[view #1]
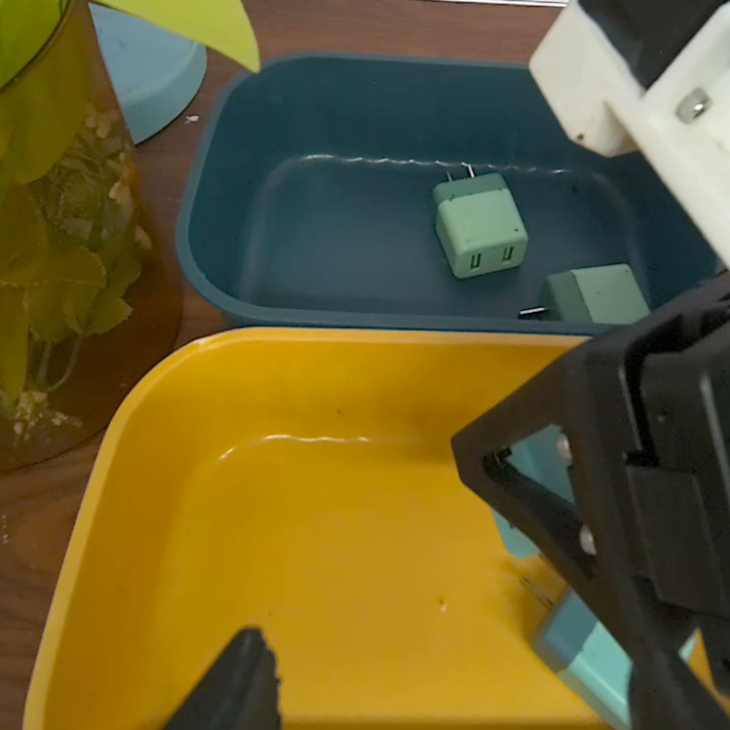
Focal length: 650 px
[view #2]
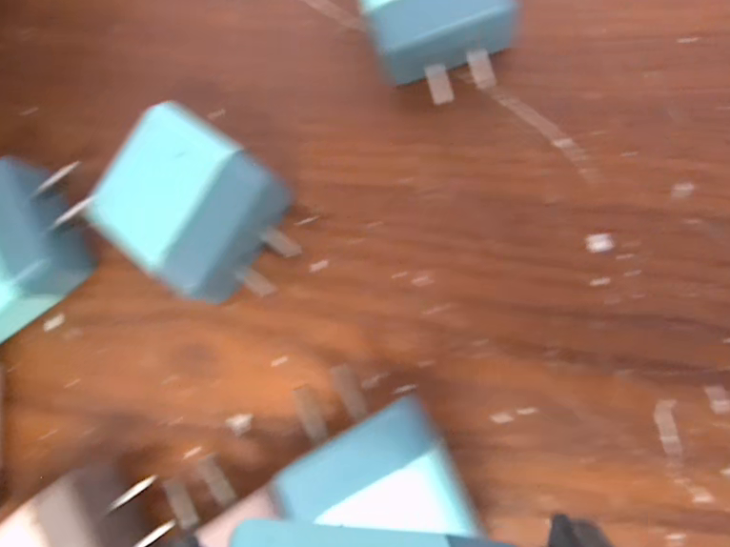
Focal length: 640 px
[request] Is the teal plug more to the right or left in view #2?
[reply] Left
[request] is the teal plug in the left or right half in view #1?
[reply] Right
